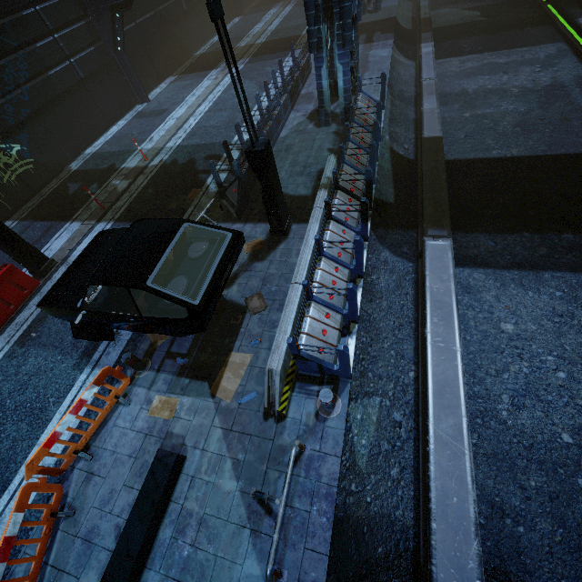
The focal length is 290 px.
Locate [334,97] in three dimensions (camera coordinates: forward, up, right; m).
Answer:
(12.89, 8.56, 1.91)

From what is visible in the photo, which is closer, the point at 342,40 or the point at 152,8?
the point at 342,40

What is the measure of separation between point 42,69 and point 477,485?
2089 cm

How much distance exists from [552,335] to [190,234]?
808 centimetres

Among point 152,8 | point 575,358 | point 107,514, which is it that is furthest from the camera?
point 152,8

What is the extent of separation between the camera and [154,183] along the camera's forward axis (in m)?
11.5

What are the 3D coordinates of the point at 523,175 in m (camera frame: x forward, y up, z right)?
(9.29, 3.70, 7.42)

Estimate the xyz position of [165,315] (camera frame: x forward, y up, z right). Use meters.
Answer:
(4.84, -0.40, -2.10)

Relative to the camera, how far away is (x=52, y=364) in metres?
7.13

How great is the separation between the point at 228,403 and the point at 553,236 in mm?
9177

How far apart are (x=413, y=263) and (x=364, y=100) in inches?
271

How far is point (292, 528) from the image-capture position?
436cm

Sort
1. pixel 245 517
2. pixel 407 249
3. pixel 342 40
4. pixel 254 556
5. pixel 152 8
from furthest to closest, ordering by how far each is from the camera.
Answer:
pixel 152 8
pixel 342 40
pixel 407 249
pixel 245 517
pixel 254 556

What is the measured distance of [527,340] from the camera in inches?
249

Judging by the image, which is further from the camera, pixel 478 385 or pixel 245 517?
pixel 478 385

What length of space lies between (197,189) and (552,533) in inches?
479

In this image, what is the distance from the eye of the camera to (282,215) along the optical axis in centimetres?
768

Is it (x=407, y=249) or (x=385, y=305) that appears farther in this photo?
(x=407, y=249)

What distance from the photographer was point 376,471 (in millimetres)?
5195

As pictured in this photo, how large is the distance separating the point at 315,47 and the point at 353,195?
18.5ft

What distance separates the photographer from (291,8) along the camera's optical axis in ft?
82.4

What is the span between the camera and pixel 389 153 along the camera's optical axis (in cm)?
1050

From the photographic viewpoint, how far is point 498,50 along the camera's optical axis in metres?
14.9
